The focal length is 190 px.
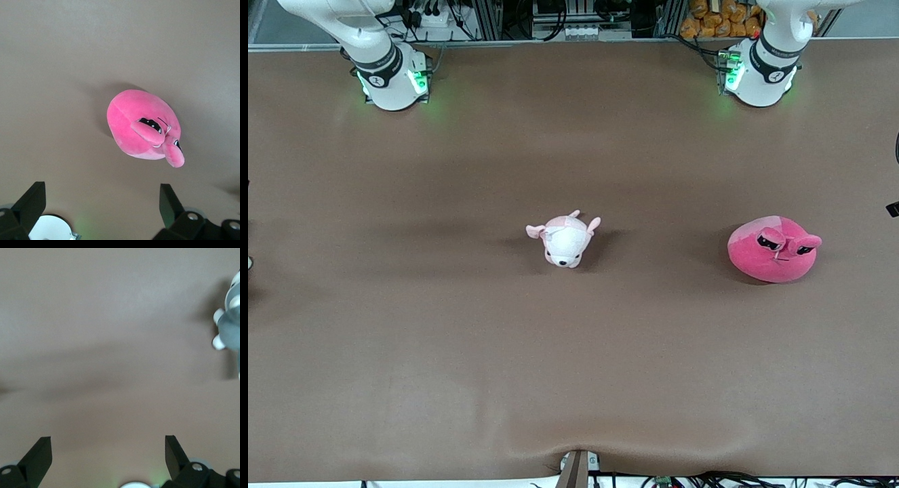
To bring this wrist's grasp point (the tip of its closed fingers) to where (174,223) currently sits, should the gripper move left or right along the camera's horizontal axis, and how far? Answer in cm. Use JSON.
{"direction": "right", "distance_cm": 4.4}

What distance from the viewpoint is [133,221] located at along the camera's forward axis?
646mm

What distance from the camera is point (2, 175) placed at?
60.7 cm

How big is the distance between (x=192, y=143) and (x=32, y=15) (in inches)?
20.74

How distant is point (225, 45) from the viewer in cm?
46.5

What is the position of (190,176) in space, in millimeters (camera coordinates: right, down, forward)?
(211, 171, 585)

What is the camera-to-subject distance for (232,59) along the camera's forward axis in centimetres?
47.4

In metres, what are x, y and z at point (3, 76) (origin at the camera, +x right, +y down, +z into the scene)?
(-0.308, -0.116, 0.503)

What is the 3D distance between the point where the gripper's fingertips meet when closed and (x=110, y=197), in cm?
49.1

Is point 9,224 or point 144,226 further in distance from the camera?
point 144,226

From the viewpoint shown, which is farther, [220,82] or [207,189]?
[207,189]

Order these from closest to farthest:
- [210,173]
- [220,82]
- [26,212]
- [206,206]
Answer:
[26,212], [220,82], [210,173], [206,206]

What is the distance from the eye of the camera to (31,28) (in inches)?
18.24

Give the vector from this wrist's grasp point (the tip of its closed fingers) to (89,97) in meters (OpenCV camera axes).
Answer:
(-0.066, -0.123, 0.352)

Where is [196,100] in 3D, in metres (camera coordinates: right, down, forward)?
(0.199, -0.050, 0.510)

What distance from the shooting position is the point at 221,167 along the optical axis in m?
0.572

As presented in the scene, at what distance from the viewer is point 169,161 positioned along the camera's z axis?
371mm

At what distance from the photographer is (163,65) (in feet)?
1.585

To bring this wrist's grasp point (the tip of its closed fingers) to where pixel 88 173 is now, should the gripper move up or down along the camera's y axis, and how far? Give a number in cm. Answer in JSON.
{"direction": "down", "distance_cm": 10.1}

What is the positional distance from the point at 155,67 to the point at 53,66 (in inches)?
10.18

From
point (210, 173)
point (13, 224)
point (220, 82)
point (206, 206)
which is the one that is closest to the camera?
point (13, 224)

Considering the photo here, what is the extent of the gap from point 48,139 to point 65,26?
12.16 inches

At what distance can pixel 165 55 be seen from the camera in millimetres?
476

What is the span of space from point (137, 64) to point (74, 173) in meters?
0.371

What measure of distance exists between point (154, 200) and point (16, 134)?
0.469 metres

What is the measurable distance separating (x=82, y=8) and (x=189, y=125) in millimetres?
399

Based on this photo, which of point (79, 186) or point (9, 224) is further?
point (79, 186)
